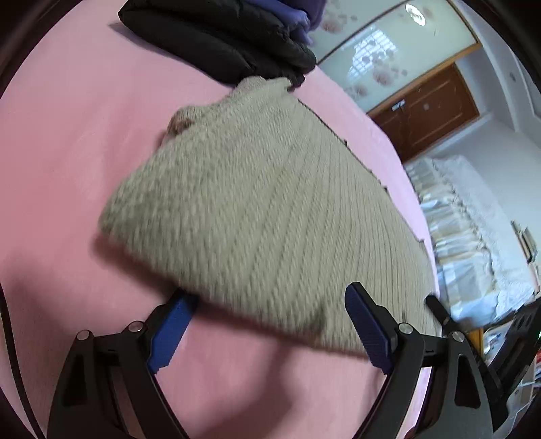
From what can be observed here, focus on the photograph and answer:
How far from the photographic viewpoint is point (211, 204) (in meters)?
0.09

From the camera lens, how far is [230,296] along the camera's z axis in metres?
0.09

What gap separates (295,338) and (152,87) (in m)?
0.23

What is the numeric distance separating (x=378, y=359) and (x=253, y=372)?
0.07m

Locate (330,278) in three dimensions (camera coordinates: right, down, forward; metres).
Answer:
(0.040, 0.032, 0.130)

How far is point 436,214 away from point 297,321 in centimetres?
154.7

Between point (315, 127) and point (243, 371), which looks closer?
point (243, 371)

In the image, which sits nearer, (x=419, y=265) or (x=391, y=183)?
(x=419, y=265)

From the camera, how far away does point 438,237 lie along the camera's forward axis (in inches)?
39.44

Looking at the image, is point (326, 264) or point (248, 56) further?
point (248, 56)

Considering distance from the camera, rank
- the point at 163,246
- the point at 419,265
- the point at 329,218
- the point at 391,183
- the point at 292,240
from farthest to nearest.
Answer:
the point at 391,183, the point at 419,265, the point at 329,218, the point at 292,240, the point at 163,246

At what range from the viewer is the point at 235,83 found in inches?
8.22

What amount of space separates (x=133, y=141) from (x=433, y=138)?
3321 millimetres

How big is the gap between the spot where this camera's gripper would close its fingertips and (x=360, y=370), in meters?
0.11

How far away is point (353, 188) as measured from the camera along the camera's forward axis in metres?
0.22

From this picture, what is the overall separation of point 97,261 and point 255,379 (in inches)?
3.89

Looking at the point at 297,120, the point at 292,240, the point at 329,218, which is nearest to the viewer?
the point at 292,240

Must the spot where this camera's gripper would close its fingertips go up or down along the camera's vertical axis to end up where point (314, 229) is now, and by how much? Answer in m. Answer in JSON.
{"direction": "up", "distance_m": 0.035}

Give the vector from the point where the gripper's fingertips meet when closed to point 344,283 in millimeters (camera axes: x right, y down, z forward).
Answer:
(53, 4, 7)

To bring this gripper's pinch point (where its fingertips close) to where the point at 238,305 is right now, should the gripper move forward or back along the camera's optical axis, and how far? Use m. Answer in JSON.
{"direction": "back", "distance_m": 0.041}

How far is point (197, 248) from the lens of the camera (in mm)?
81

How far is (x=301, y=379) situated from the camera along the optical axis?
0.345 ft

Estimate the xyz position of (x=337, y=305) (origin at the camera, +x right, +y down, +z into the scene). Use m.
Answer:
(0.044, 0.050, 0.124)

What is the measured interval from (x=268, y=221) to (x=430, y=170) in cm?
198.0

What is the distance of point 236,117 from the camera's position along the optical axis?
0.431 ft

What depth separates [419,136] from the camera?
2.11 meters

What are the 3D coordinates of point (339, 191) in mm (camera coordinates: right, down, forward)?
(69, -37, 192)
